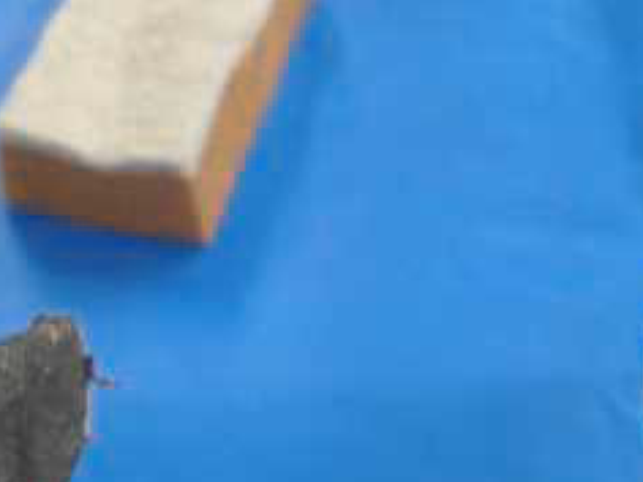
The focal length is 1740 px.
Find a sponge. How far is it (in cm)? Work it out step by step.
Pixel: (132, 113)
Endpoints: (53, 14), (266, 103)
Size in the image = sqrt((266 - 53)^2 + (103 - 14)^2) = 231 px
True size ≈ 6.2 cm
Depth = focal length * true size / size in the image = 1740 * 6.2 / 231 = 46.7 cm
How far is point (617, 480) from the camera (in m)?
0.405
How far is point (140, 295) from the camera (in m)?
0.445
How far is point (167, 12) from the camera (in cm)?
46.5
